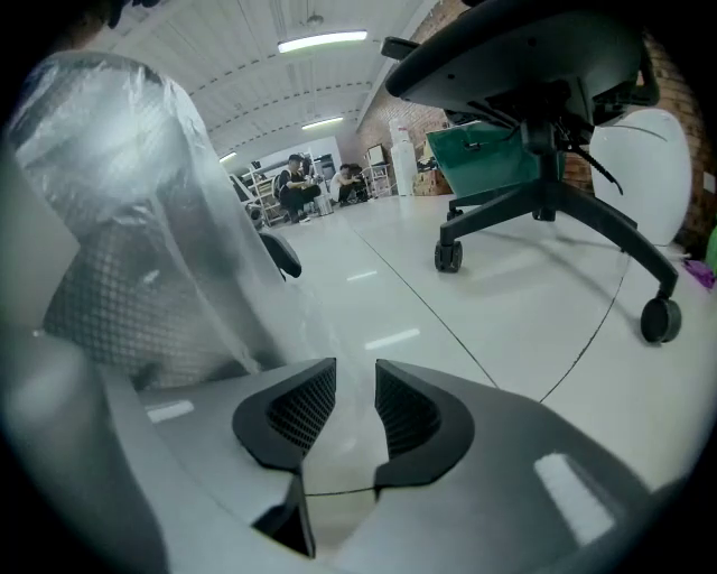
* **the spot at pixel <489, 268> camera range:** 11 inches
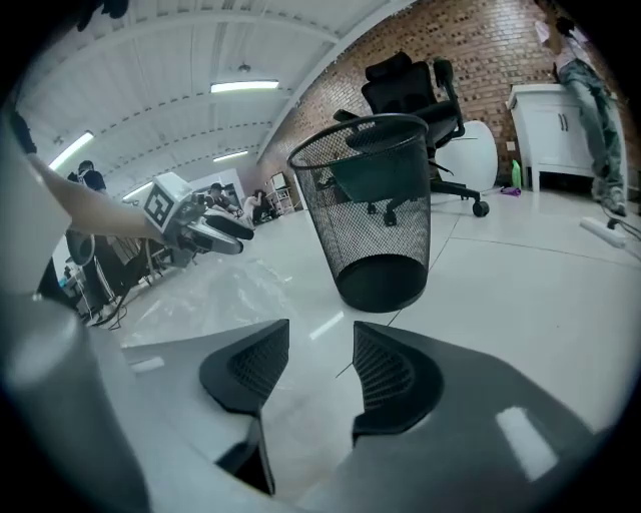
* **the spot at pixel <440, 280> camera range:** 10 inches
